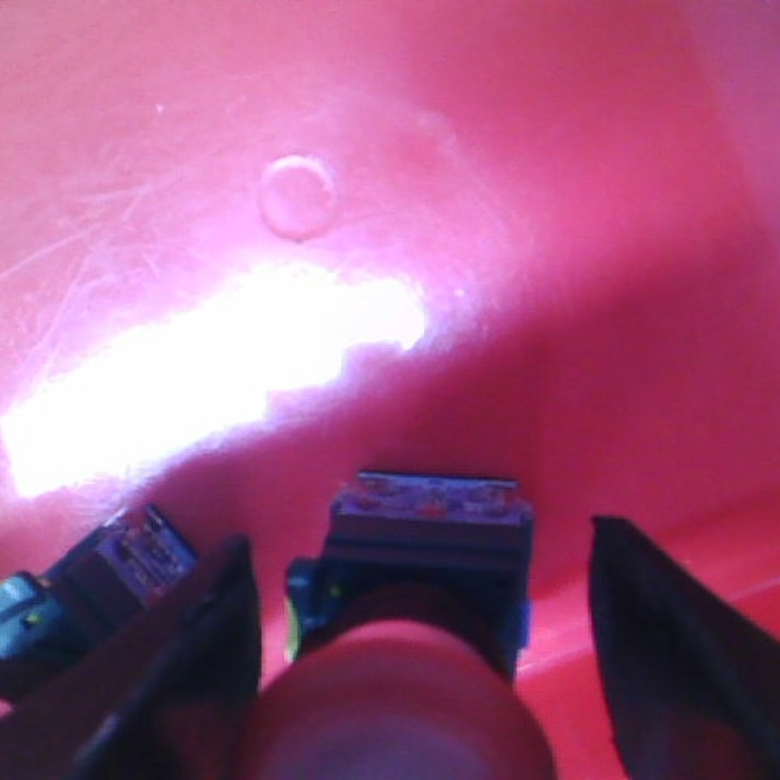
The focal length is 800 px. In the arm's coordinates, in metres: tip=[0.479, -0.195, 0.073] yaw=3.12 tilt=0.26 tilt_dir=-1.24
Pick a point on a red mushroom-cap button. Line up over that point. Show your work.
Red mushroom-cap button: pixel (397, 689)
Going straight down, the gripper lands at: (436, 590)
Offset right in the image ~ -0.002 m
Offset up in the image ~ 0.002 m
Image right, in the arm's axes = (cos(yaw), sin(yaw)) = (cos(3.12), sin(3.12)) = (-1.000, 0.022)
Image up, in the arm's axes = (-sin(yaw), cos(yaw)) = (-0.022, -1.000)
Move = offset right * image right + offset up * image up = -0.002 * (-1.000, 0.022) + 0.002 * (-0.022, -1.000) = (0.002, -0.002) m
Goal = tip + move = (0.479, -0.195) + (0.002, -0.002) = (0.481, -0.197) m
Length of the move = sqrt(0.002**2 + (-0.002)**2) = 0.003 m
Already lined up (within 0.02 m)? 0.003 < 0.02, so yes
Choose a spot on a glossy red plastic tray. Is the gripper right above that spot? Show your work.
Glossy red plastic tray: pixel (550, 213)
Going straight down, the gripper lands at: (436, 590)
Offset right in the image ~ 0.019 m
Offset up in the image ~ 0.056 m
Image right, in the arm's axes = (cos(yaw), sin(yaw)) = (cos(3.12), sin(3.12)) = (-1.000, 0.022)
Image up, in the arm's axes = (-sin(yaw), cos(yaw)) = (-0.022, -1.000)
Move = offset right * image right + offset up * image up = 0.019 * (-1.000, 0.022) + 0.056 * (-0.022, -1.000) = (-0.020, -0.056) m
Goal = tip + move = (0.479, -0.195) + (-0.020, -0.056) = (0.459, -0.251) m
Length of the move = sqrt((-0.020)**2 + (-0.056)**2) = 0.059 m
Lined up (within 0.02 m)? 0.059 >= 0.02, so no
